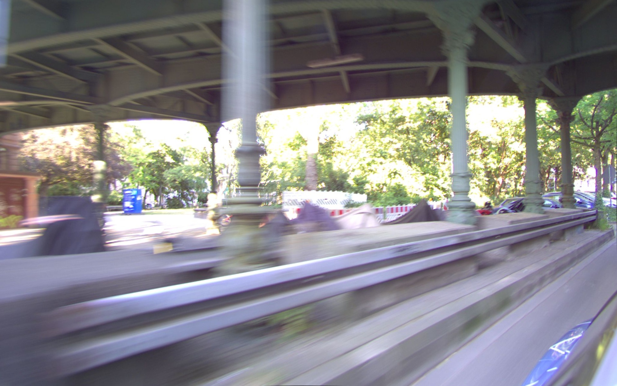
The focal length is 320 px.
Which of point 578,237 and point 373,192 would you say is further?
point 373,192

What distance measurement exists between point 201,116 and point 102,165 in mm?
4271

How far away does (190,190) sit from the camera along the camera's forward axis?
2267 inches

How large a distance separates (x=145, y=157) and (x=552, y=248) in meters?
47.0

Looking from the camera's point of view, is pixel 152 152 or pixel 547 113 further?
pixel 152 152

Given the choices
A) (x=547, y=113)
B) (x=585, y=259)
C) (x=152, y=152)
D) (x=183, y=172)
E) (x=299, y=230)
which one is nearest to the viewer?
(x=299, y=230)

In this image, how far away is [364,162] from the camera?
81.4 feet

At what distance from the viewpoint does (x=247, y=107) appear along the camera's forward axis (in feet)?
8.49

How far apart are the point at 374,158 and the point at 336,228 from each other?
732 inches

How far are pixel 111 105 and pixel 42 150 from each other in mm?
17910

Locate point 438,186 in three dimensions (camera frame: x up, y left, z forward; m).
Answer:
(0.20, -11.03, 26.25)

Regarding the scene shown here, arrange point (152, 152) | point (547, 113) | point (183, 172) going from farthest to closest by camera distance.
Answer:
1. point (152, 152)
2. point (183, 172)
3. point (547, 113)

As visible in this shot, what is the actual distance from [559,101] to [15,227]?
23.9 metres

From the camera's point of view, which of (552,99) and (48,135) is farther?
(48,135)

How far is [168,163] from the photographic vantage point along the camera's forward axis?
2046 inches

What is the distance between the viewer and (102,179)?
1119 cm

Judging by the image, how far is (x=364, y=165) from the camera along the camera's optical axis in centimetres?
2459

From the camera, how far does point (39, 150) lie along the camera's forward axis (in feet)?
77.1

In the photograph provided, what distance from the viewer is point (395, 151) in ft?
88.8

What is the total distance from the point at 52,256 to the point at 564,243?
12.9 m

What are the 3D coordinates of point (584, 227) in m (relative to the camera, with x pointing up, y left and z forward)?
(-1.13, -8.51, 9.70)

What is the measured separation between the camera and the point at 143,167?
183 feet

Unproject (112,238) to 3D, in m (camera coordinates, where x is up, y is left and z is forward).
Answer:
(-0.55, 2.21, 3.68)
